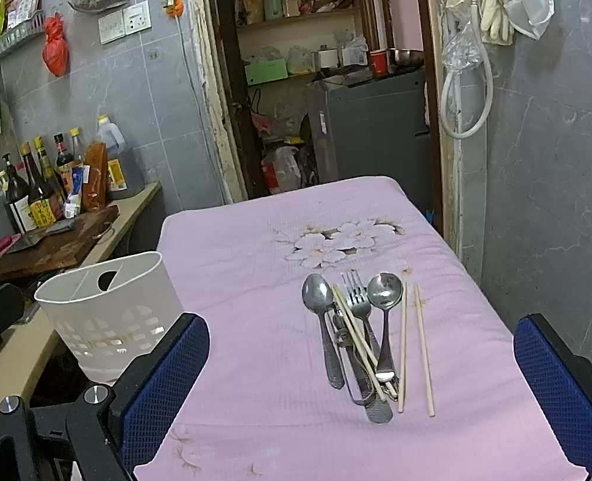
Measure the straight-line distance from point 432,347 to the counter at 262,228. Use centimeters. Tell me briefly. Estimated: 39.6 centimeters.
Point to a fork, then give the depth in centimeters. 359,302, 43.0 centimeters
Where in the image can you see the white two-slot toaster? I can't tell, because I don't see any white two-slot toaster.
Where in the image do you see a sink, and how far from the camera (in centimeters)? I'd need a view that shows the sink, and this one doesn't.
